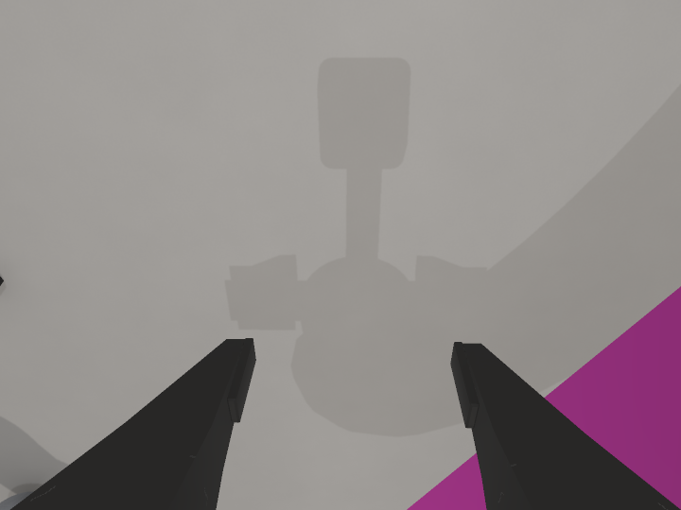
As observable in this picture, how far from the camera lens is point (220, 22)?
0.17 m

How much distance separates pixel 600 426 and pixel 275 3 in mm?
1602

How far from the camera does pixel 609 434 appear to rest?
1.42 meters

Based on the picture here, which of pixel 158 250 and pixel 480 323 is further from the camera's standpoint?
pixel 480 323

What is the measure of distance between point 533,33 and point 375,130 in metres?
0.07

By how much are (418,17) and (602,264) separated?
149 millimetres

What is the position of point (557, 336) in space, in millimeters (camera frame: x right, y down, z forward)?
(119, 45, 252)

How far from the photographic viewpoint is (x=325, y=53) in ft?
0.58

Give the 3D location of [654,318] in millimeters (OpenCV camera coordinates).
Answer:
(811, 165, 1182)

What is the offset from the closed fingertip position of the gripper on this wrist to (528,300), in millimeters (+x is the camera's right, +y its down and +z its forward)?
(95, -3, 108)

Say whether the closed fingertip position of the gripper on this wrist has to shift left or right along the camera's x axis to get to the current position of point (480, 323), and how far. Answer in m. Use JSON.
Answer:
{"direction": "right", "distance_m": 0.072}

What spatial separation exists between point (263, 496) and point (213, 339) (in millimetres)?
151

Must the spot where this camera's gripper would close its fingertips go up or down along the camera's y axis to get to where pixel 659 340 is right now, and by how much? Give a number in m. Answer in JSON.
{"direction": "down", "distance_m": 0.200}

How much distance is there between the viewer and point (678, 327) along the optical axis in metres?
1.20

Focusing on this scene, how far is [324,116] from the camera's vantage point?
19.1 centimetres

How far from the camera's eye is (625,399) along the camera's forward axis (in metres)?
1.34

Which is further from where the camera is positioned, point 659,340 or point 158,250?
point 659,340

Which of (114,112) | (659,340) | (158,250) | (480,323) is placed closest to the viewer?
(114,112)

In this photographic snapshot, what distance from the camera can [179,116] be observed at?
0.628ft

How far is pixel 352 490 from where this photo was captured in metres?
0.33

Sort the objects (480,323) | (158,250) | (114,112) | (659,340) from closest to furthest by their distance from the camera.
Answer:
(114,112) → (158,250) → (480,323) → (659,340)

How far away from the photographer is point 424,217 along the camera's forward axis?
21.5 centimetres

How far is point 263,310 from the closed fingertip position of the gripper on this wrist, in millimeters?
121

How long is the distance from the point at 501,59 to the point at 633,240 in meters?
0.11

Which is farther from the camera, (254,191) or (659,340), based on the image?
(659,340)

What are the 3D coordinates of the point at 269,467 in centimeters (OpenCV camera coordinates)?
(-4.9, 14.6, 31.5)

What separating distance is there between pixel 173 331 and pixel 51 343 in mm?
71
